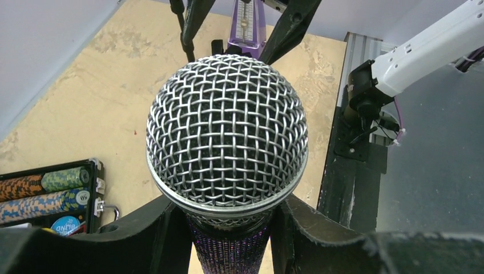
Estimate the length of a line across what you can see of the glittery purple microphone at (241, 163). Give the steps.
Physical size ≈ 5.1 cm
Endpoints: (148, 165), (305, 163)
Size in pixels = √((305 − 148)² + (165 − 163)²) = 157 px
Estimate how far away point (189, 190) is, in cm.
7.1
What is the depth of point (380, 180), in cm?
50.1
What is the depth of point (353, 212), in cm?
47.2
